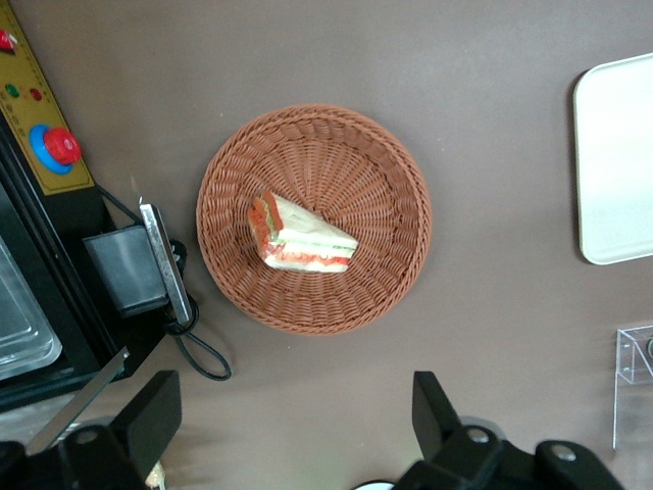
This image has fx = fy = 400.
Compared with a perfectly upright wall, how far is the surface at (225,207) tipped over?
30 degrees
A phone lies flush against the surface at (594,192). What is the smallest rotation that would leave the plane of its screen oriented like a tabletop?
1 degree
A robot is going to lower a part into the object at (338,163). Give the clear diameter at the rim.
27.5 cm
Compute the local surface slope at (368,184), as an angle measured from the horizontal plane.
6 degrees
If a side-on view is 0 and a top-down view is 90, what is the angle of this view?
76 degrees
